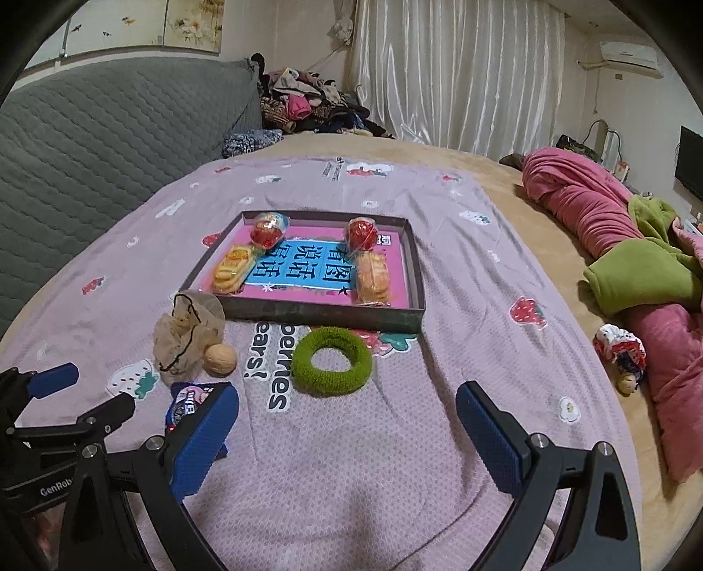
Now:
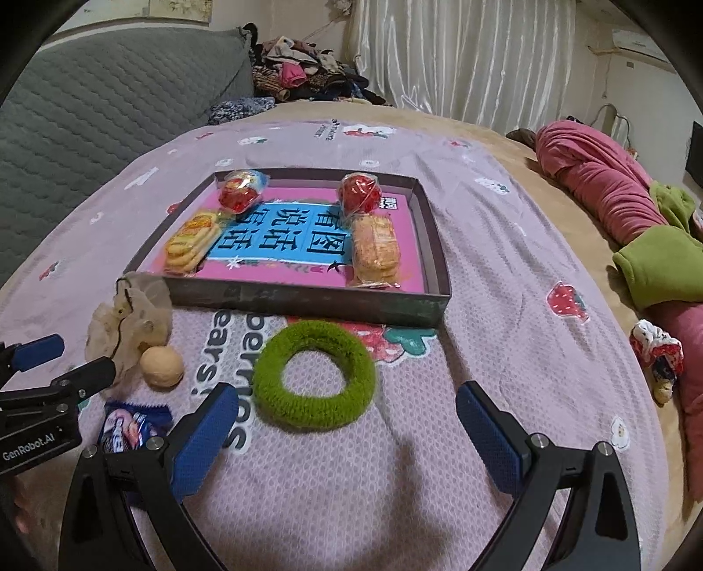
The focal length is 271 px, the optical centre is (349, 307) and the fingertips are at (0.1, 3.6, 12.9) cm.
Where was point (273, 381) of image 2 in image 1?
[307, 362]
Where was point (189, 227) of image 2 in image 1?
[230, 258]
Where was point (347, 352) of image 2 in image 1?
[354, 346]
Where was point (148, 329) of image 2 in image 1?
[214, 333]
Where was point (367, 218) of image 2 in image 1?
[366, 255]
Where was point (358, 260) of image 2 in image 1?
[360, 286]
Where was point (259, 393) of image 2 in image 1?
[297, 371]
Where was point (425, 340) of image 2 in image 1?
[408, 341]
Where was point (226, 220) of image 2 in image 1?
[257, 253]
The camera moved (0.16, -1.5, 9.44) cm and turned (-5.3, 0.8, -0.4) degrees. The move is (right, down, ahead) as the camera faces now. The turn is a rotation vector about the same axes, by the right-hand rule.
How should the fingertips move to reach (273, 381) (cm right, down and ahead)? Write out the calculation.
Match in image 1: (307, 362)
Lens distortion: small
Corrected for the turn = (307, 362) rotated by (5.3, -0.8, 0.4) degrees = (303, 336)
Shift in y = 336 - 381 = -45 px
Pixels from centre = 336 - 307 = 29 px
Depth = (focal length * move down - pixels from centre * move ahead) / shift = (271 * (-1.5) - 29 * 9.44) / (-45) = (-406.5 - 273.76) / (-45) = -680.26 / (-45) = 15.1 cm
Right of the camera ~ -4.5 cm
Down from the camera ~ 4.4 cm
From the fingertips = (right, down, depth) - fingertips = (-4.5, 4.4, 15.1) - (0.1, 3.6, 12.9) = (-4.6, 0.8, 2.2) cm
Is that point where the fingertips would close? no
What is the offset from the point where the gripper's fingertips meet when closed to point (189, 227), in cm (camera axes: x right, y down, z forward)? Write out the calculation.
Match in image 1: (230, 258)
Lens distortion: too large to triangulate
Estimated depth ~ 24.6 cm
Right of the camera ~ -17.2 cm
Down from the camera ~ -8.6 cm
From the fingertips = (right, down, depth) - fingertips = (-17.2, -8.6, 24.6) - (0.1, 3.6, 12.9) = (-17.3, -12.2, 11.7) cm
Is that point where the fingertips would close? no
